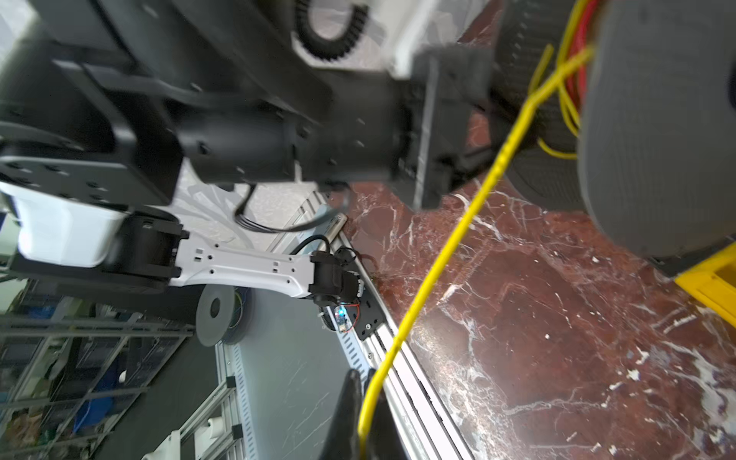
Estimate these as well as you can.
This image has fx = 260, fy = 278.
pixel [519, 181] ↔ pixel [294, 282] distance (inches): 13.2
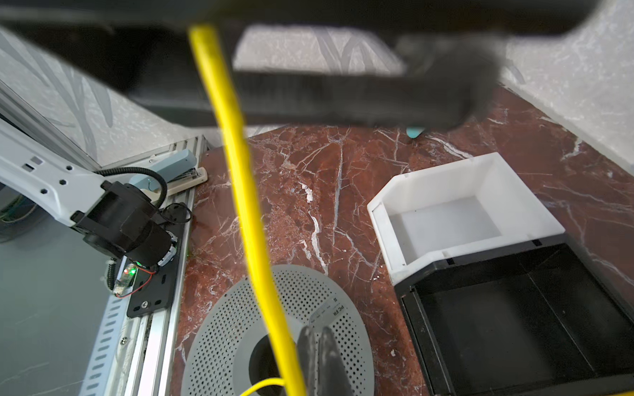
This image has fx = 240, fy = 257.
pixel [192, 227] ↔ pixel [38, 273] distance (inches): 12.6
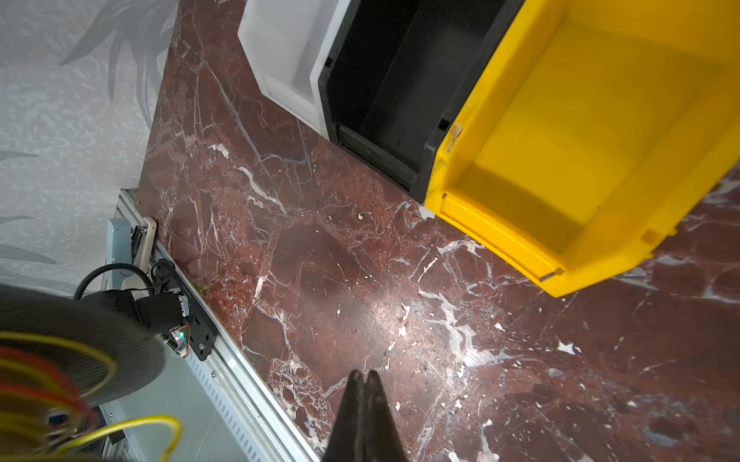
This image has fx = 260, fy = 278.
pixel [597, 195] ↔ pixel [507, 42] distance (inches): 5.1
